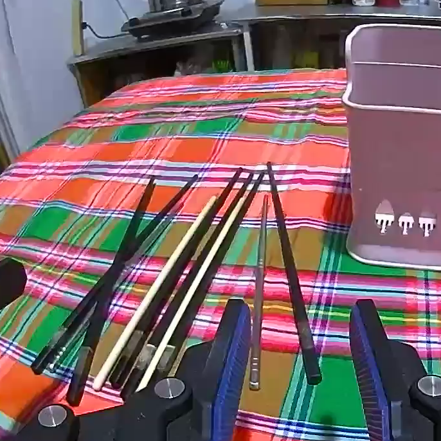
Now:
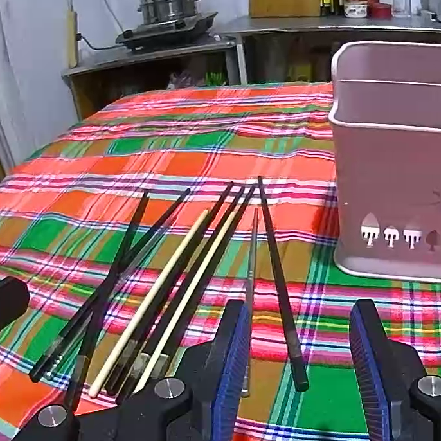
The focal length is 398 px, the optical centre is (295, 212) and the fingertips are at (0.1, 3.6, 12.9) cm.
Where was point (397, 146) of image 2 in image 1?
[413, 130]
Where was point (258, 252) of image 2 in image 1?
[267, 239]
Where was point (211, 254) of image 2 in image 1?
[220, 241]
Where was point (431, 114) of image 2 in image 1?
out of view
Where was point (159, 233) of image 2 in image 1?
[165, 220]
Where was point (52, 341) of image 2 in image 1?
[55, 332]
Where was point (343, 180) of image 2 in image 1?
[356, 166]
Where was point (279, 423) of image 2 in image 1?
[291, 417]
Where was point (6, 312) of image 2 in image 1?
[3, 293]
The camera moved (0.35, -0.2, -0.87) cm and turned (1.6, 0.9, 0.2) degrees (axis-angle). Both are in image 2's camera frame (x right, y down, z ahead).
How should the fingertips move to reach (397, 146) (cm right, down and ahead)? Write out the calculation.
In image 1: (413, 130)
Lens distortion: small
Without the rotation = (413, 130) rotated by (-1.6, -0.9, -0.2) degrees = (405, 141)
Parallax in x = 405 - 397 = 8 px, too small to triangulate
Depth by eye ≈ 21.1 cm
Right of the camera ≈ 5.6 cm
Down from the camera ≈ -3.7 cm
Offset = (right, down, depth) - fingertips = (5.6, -3.7, 21.1) - (0.1, 3.6, 12.9) = (5.5, -7.3, 8.2) cm
Would closing now pinch that exact spot? no
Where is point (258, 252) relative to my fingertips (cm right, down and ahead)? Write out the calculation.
In image 1: (267, 239)
Lens distortion: small
Without the rotation = (267, 239) rotated by (-1.6, -0.9, -0.2) degrees = (261, 250)
Parallax in x = 261 - 258 = 3 px, too small to triangulate
Depth by eye ≈ 29.8 cm
Right of the camera = (x - centre x) * depth / focal length = (258 - 295) * 29.8 / 398 = -2.8 cm
Down from the camera = (y - centre y) * depth / focal length = (252 - 212) * 29.8 / 398 = 3.0 cm
Offset = (right, down, depth) - fingertips = (-2.8, 3.0, 29.8) - (0.1, 3.6, 12.9) = (-2.9, -0.6, 16.9) cm
Would closing now pinch that exact spot? no
